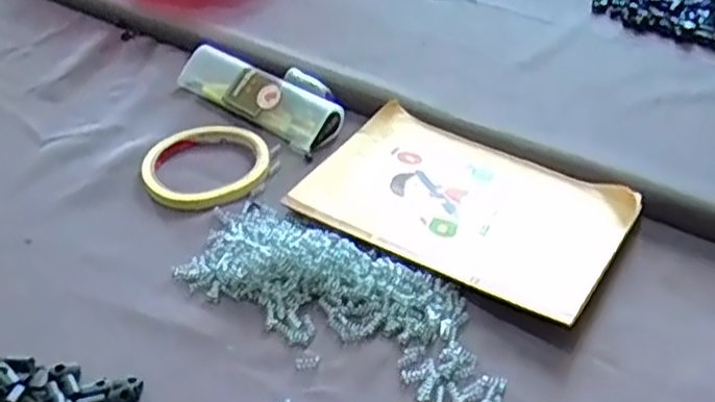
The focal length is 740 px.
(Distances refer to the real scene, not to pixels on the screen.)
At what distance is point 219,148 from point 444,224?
0.19m

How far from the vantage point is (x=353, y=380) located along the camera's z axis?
1.338ft

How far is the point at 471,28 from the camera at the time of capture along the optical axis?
704 mm

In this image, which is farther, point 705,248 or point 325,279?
point 705,248

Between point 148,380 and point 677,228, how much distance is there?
36.6 centimetres

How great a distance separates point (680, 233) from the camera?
51.9 cm

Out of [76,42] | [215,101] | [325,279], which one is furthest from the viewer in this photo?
[76,42]

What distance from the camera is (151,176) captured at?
0.54 metres

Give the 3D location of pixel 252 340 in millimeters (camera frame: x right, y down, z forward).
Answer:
(-60, 80, 430)

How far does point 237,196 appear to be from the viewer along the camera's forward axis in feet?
1.74

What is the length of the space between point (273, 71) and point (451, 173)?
0.644ft

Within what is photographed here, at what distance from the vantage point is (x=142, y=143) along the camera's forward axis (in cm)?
57.1

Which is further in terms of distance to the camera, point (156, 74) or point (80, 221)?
point (156, 74)

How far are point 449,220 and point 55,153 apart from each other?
0.30 metres

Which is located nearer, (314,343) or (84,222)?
(314,343)

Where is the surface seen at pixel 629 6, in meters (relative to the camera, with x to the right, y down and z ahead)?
(0.280, -0.200, 0.767)

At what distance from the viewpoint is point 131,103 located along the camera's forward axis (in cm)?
63.6

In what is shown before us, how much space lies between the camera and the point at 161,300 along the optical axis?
0.45 m

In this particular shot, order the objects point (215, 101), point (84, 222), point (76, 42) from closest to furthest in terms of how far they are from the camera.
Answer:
point (84, 222), point (215, 101), point (76, 42)

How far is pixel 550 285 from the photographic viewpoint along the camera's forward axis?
0.45 metres

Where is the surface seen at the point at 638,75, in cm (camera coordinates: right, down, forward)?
(25.0, -11.2, 66.2)

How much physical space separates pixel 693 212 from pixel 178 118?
40.0 centimetres

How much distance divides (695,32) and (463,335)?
1.530 feet
